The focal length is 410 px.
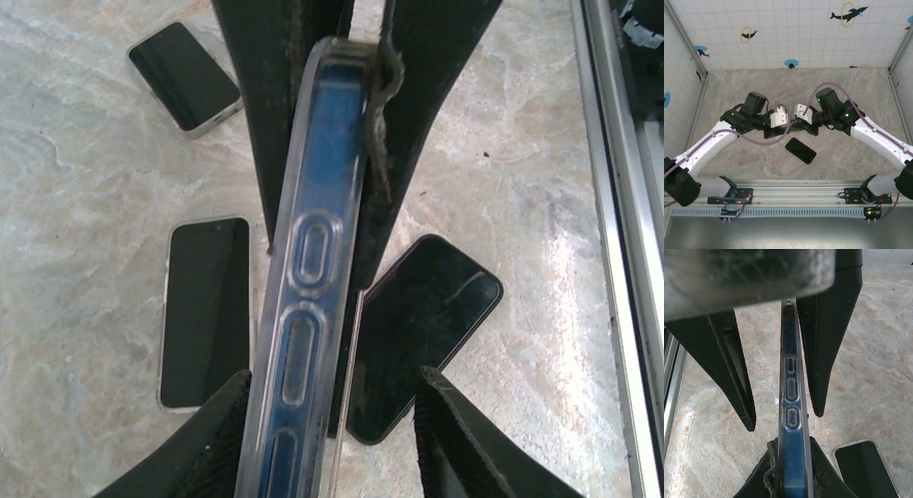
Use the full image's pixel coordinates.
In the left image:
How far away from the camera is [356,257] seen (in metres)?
0.072

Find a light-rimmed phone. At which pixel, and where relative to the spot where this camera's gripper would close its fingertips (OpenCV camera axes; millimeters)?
(185, 75), offset (-150, -211, 315)

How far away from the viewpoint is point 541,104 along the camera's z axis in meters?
0.352

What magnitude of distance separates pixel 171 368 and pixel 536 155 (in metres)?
0.334

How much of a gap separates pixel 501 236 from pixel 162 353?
274 millimetres

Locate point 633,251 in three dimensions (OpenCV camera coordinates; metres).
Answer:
(0.222, 0.000, 0.295)

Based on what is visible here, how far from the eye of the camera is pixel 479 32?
0.166 feet

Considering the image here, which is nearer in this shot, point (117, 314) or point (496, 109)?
point (117, 314)

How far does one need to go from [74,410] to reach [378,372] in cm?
23.7

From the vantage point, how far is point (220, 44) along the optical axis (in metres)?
0.437

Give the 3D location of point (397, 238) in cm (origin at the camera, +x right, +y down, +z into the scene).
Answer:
(5.3, -1.0, 32.5)

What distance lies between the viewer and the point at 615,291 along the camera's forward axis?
28.5 cm

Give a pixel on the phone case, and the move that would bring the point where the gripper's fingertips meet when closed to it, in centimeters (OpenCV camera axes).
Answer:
(302, 261), offset (-0.5, -3.2, -4.0)

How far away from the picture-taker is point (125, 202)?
0.378 meters

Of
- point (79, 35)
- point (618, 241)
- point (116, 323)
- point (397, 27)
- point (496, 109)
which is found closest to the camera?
point (397, 27)

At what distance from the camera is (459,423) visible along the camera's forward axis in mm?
67

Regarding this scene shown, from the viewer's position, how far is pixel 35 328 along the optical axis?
0.341 metres

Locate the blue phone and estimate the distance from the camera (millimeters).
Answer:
[334,144], 57 millimeters

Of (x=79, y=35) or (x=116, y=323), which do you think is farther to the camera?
(x=79, y=35)

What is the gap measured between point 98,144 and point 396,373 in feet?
1.193
